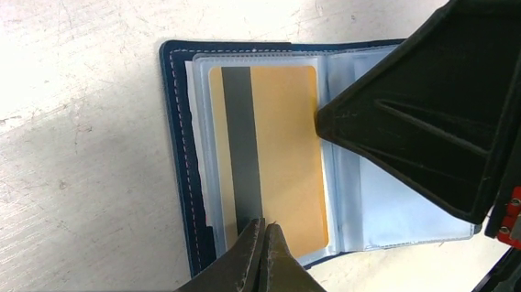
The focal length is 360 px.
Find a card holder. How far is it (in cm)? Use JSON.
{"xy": [243, 100], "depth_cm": 14.5}
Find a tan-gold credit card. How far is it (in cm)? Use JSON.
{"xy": [263, 104], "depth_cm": 14.9}
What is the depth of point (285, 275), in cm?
9.0
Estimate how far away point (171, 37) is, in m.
0.13
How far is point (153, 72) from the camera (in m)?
0.13
